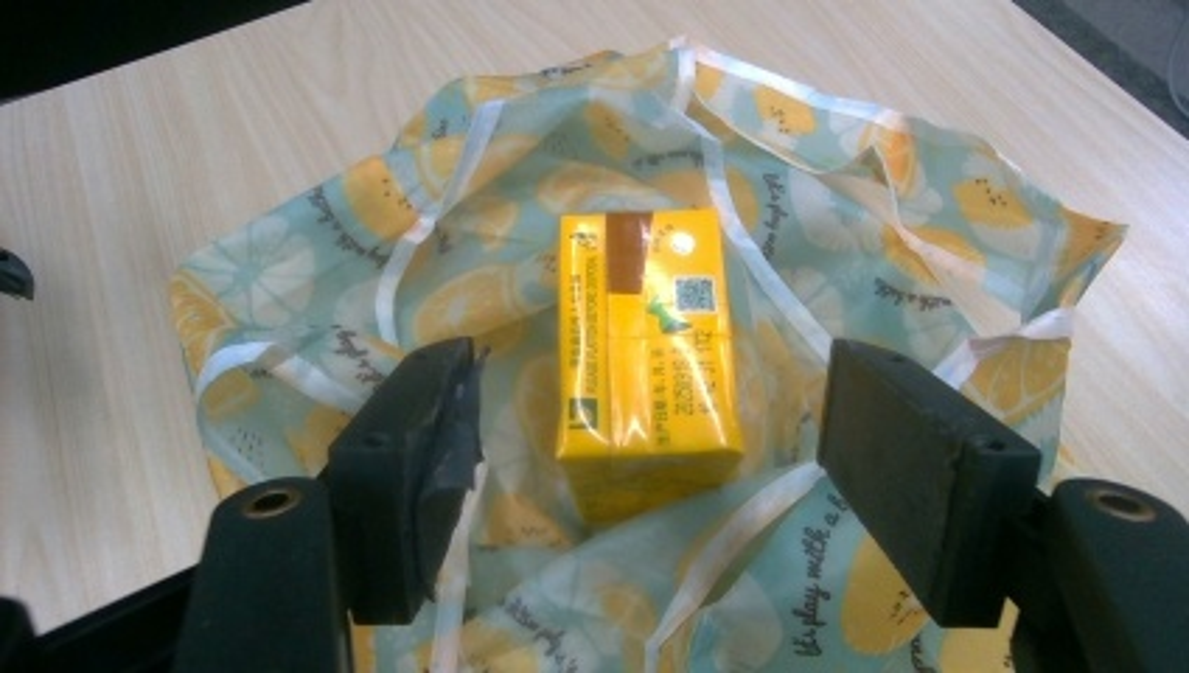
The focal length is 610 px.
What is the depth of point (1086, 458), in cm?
23.0
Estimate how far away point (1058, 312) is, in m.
0.14
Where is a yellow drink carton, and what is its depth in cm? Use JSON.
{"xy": [649, 343], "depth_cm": 13.5}
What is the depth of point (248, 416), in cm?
16.5
